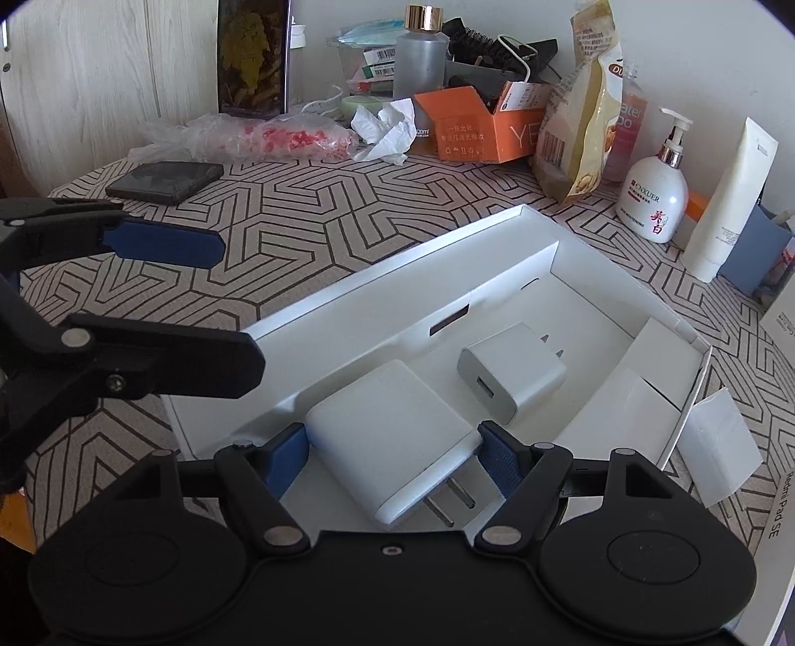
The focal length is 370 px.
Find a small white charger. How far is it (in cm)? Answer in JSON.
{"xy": [512, 375], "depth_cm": 16.6}
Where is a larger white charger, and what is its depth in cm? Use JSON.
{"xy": [393, 443], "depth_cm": 12.5}
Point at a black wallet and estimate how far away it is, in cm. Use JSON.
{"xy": [164, 182], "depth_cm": 32.4}
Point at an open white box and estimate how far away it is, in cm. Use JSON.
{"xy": [398, 279], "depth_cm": 19.4}
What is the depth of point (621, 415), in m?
0.15
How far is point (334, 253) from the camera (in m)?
0.25
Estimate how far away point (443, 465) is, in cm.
12.0
